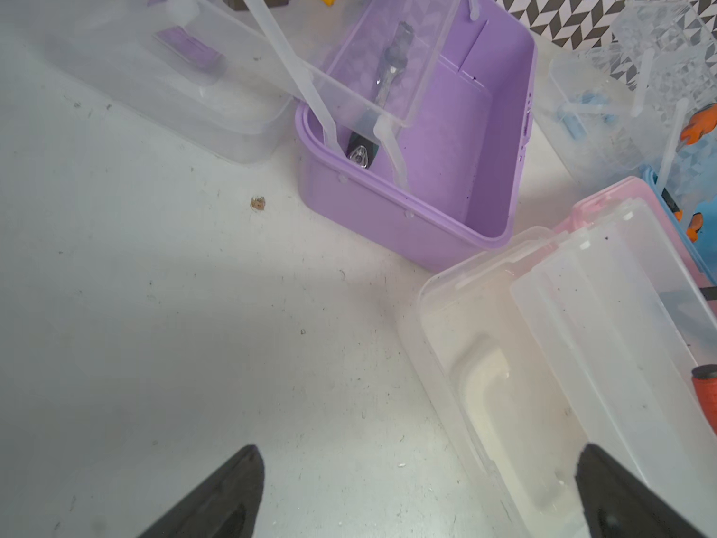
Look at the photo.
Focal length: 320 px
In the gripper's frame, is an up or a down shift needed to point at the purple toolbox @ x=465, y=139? up
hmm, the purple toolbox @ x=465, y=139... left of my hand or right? right
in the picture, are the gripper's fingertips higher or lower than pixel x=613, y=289 lower
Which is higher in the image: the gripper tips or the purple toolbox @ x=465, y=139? the purple toolbox @ x=465, y=139
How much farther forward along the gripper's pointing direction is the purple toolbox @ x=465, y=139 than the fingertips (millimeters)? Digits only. 320
